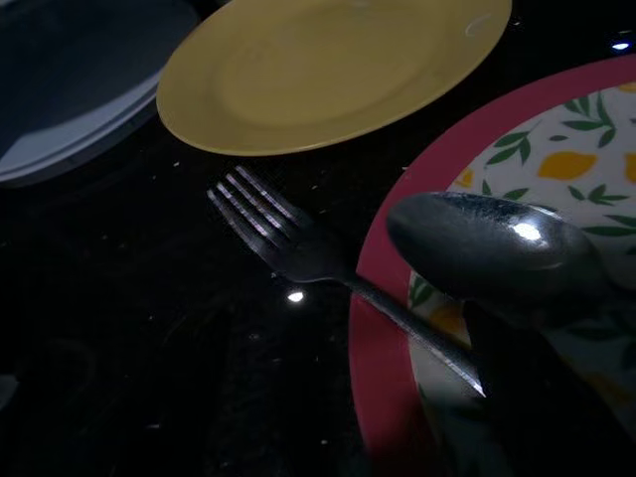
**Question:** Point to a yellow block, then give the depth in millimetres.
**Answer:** The camera can't see the yellow block from here.

